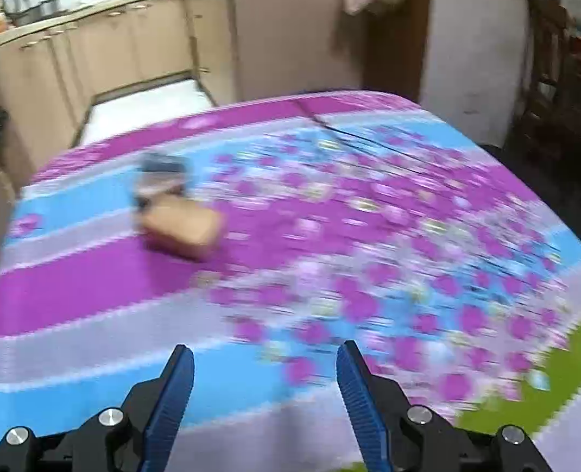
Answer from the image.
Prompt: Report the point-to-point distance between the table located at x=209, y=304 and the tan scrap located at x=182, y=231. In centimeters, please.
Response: 5.5 cm.

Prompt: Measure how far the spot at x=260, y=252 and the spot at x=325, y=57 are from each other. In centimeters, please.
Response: 115.4 cm.

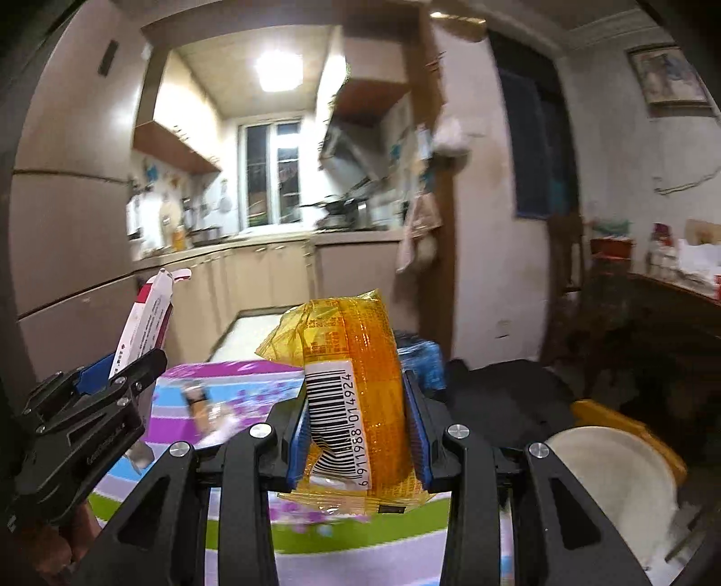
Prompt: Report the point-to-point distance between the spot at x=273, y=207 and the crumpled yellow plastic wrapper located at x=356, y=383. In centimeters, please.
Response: 336.3 cm.

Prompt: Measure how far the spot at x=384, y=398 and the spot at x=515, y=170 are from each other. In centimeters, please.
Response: 148.2 cm.

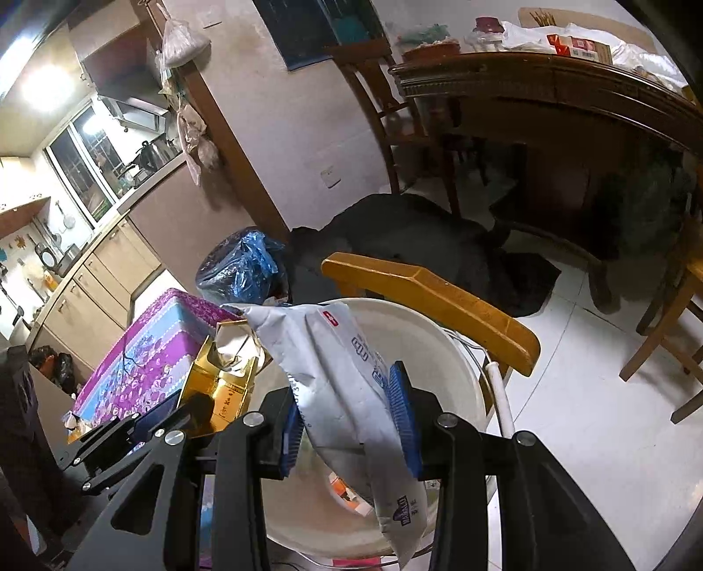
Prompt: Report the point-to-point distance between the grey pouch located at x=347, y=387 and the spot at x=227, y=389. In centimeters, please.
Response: 10.8 cm.

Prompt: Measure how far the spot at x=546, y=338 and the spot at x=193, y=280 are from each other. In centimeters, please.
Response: 155.6 cm.

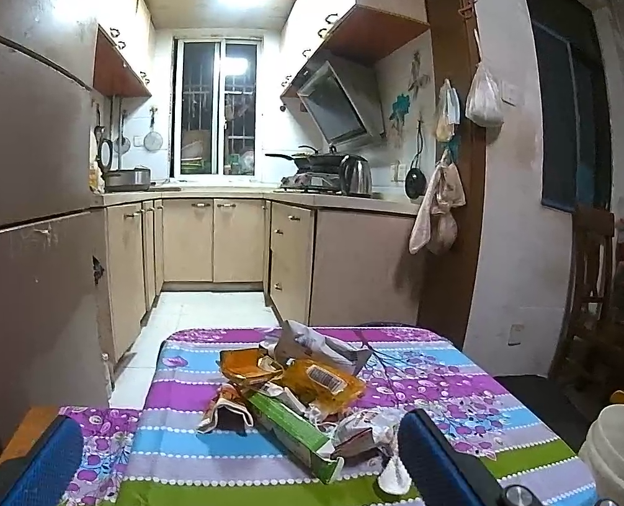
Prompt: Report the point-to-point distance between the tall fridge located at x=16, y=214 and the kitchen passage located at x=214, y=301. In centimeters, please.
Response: 219.1 cm.

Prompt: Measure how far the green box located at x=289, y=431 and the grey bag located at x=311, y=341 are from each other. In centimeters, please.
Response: 14.6 cm.

